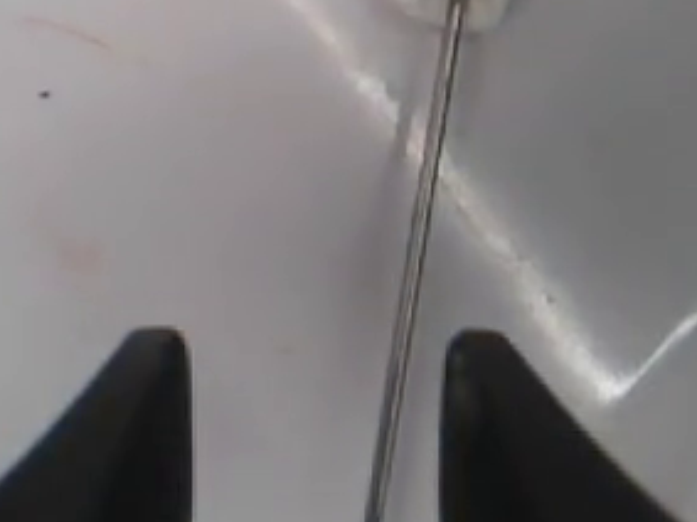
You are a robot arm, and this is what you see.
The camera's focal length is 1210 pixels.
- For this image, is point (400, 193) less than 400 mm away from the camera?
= yes
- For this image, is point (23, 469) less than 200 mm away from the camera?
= yes
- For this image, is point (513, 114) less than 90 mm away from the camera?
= no
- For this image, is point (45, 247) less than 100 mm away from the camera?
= no
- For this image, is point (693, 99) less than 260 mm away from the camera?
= yes
